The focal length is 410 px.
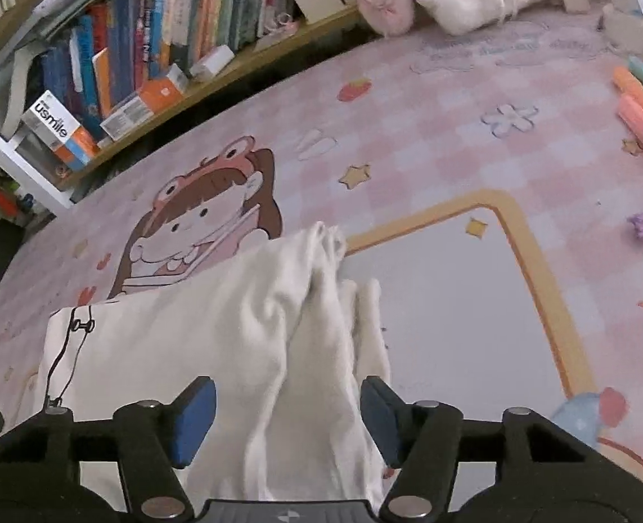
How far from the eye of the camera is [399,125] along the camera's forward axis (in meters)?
0.328

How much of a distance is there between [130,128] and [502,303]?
0.585 metres

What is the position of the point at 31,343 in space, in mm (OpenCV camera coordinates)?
(-360, 100, 426)

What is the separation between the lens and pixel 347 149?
34.0cm

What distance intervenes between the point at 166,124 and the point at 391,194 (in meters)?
0.460

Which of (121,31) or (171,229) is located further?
(121,31)

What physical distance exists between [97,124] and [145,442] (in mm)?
706

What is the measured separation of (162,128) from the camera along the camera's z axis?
60.6cm

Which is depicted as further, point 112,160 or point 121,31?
point 112,160

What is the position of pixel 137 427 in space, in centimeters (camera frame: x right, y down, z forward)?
(-3.8, 3.4, 7.6)

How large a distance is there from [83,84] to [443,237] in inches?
24.55

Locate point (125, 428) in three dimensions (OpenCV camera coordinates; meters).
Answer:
(-0.040, 0.034, 0.074)

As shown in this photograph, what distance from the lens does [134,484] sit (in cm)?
5.6

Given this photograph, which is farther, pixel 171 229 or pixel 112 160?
pixel 112 160

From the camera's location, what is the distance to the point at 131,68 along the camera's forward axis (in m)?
0.554

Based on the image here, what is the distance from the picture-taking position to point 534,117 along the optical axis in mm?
264

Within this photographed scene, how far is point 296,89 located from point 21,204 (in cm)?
64.3

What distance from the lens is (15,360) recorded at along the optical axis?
1.398 ft

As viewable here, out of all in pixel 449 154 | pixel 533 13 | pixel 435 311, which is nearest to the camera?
pixel 435 311

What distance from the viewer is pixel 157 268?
14.58 inches

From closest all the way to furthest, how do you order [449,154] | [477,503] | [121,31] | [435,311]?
[477,503], [435,311], [449,154], [121,31]

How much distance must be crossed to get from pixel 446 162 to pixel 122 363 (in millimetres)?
254

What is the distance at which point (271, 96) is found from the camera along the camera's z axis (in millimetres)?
486
